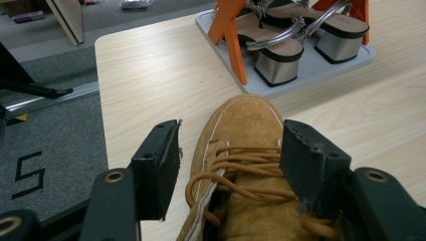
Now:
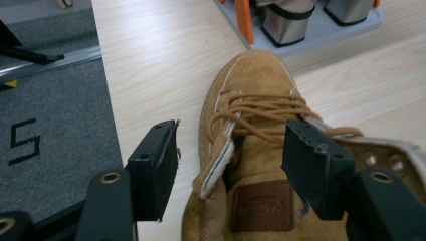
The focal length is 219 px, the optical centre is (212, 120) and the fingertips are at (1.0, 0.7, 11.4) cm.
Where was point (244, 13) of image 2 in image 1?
[236, 57]
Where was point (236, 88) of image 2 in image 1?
[224, 138]
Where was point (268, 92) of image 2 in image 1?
[256, 142]
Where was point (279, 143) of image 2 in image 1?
[264, 201]
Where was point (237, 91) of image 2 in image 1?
[225, 142]
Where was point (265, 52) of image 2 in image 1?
[255, 97]
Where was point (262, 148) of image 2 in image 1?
[248, 205]
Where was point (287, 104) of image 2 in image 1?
[275, 157]
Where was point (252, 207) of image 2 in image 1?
out of view
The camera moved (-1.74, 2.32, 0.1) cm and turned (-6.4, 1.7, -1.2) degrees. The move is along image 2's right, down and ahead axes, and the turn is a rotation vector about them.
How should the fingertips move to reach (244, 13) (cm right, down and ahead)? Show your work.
Same point in image 1: (236, 57)
Lens distortion: small
Corrected for the turn = (236, 57) rotated by (6.4, -1.7, 1.2) degrees = (232, 30)
Parallax in y = 30 − 13 = 17 px
Pixels from centre = 30 − 120 = -90 px
Depth = (focal length × move down − pixels from centre × move ahead) / parallax = (219 × 2.32 − (-90) × 0.1) / 17 = (508.08 − (-9)) / 17 = 517.08 / 17 = 30.4 cm
Right of the camera ≈ 4.5 cm
Down from the camera ≈ -15.1 cm
Offset = (right, down, depth) − fingertips = (4.5, -15.1, 30.4) − (1.0, 0.7, 11.4) = (3.5, -15.8, 19.0) cm
Between the fingers? no
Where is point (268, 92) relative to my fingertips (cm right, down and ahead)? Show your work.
Same point in image 1: (256, 142)
Lens distortion: small
Corrected for the turn = (256, 142) rotated by (6.4, -1.7, 1.2) degrees = (249, 118)
Parallax in y = 118 − 92 = 26 px
Pixels from centre = 118 − 120 = -2 px
Depth = (focal length × move down − pixels from centre × move ahead) / parallax = (219 × 2.32 − (-2) × 0.1) / 26 = (508.08 − (-0.2)) / 26 = 508.28 / 26 = 19.5 cm
Right of the camera = (x − centre x) × depth / focal length = (268 − 212) × 19.5 / 219 = 5.0 cm
Down from the camera = (y − centre y) × depth / focal length = (92 − 120) × 19.5 / 219 = -2.5 cm
Offset = (right, down, depth) − fingertips = (5.0, -2.5, 19.5) − (1.0, 0.7, 11.4) = (4.0, -3.2, 8.1) cm
Between the fingers? no
